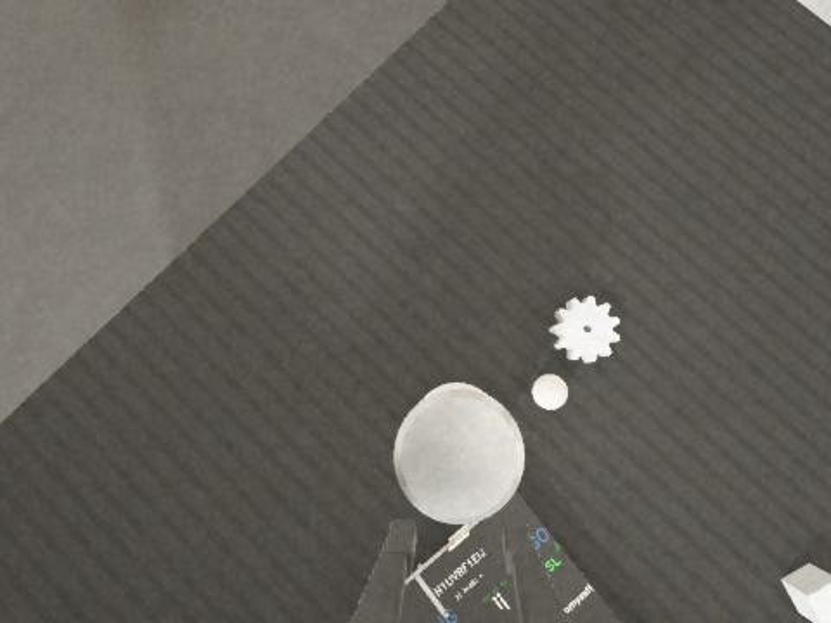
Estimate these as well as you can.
Work out how much the end effector should move sideways and vertically to point at the gear at (592, 329).
Answer:
right by 4.1 inches / up by 0.6 inches
how far is the hand from the ball at (549, 391) at the finger tips
Answer:
6.9 inches
How far are the tips of the gripper jaws from the can at (459, 454)?
Answer:
2.4 inches
What's the approach-axis offset to the gear at (592, 329) from the fingertips?
Answer:
7.4 inches
up or down in the picture so the gripper points at the block at (819, 596)
Answer:
down
